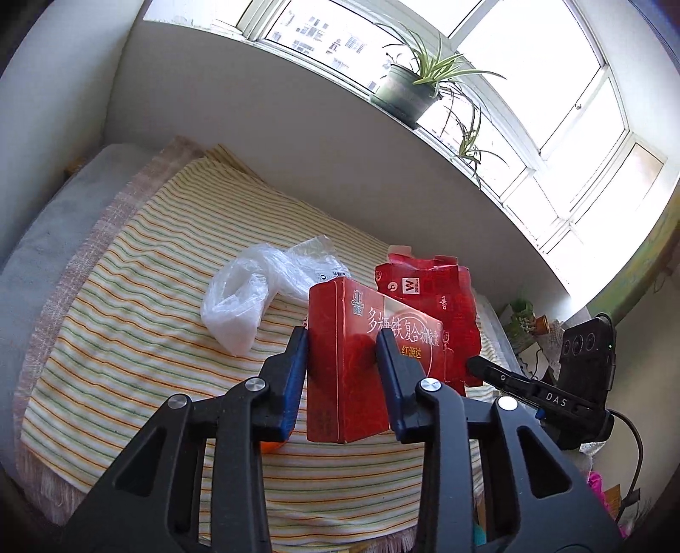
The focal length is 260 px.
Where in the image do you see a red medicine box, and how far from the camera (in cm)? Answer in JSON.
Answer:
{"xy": [361, 362], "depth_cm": 11.5}

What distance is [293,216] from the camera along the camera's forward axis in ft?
1.146

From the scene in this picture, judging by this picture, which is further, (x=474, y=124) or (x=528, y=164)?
(x=528, y=164)

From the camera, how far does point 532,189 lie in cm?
137.6

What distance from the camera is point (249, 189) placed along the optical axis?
33.4cm

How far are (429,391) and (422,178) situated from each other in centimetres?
38.7

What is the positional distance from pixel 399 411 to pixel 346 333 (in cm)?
4.8

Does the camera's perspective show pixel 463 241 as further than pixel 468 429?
Yes

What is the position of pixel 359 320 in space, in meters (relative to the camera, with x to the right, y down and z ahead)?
(0.009, 0.024, 0.124)

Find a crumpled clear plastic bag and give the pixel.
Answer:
(251,297)

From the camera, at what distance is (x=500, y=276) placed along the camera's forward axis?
0.616m

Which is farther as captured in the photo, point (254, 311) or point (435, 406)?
point (254, 311)

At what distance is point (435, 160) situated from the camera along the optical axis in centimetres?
37.6

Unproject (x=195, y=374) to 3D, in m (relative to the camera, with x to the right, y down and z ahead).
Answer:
(-0.101, 0.073, 0.152)

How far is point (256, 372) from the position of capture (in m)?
0.181

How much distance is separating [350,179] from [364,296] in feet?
0.978

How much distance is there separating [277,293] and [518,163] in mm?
1684

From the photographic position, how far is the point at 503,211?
467mm

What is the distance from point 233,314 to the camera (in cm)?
17.1

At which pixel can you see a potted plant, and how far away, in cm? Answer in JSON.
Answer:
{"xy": [407, 89], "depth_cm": 47.9}
